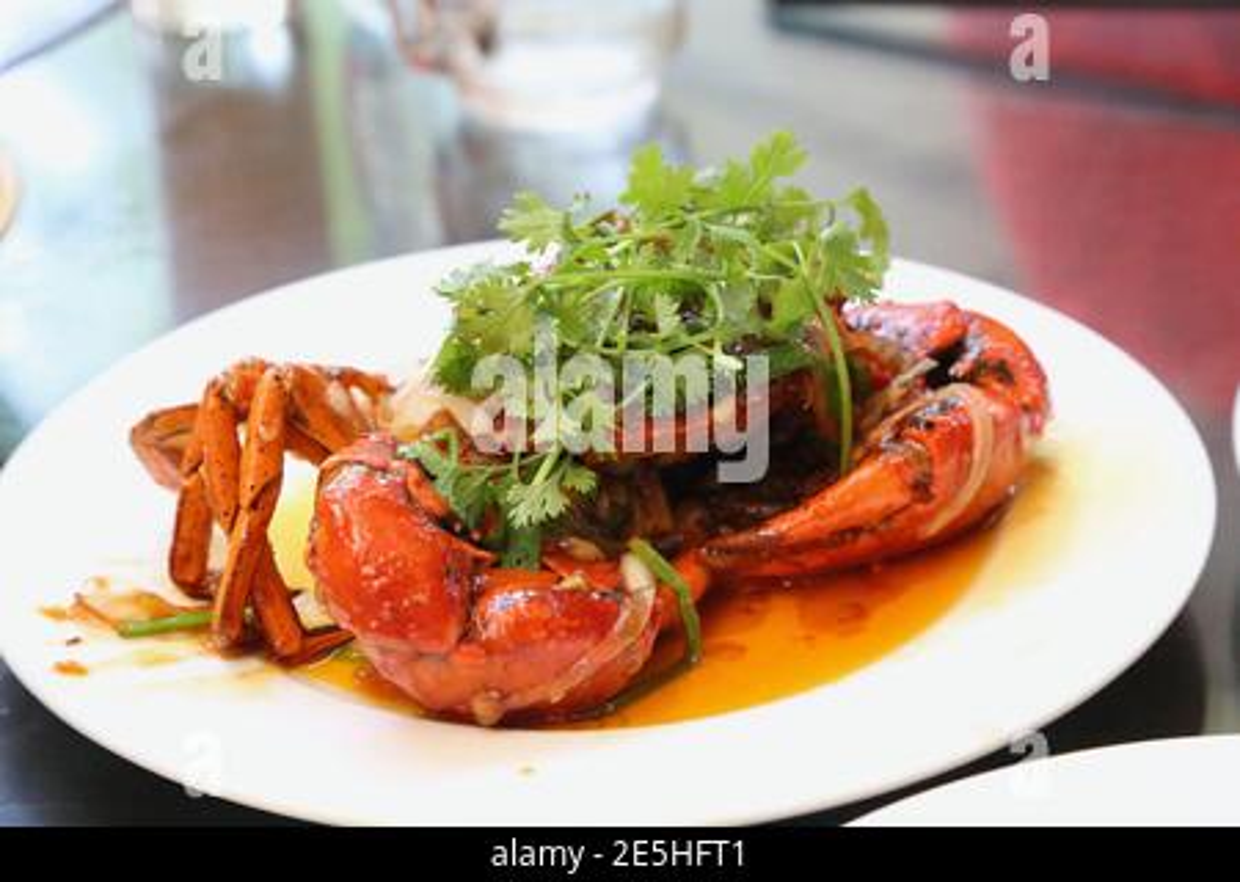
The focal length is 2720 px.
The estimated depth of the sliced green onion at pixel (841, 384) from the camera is 67.7 centimeters.
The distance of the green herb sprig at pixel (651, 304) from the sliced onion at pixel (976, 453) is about 8.9 centimeters.
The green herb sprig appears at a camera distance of 66.0 centimeters.
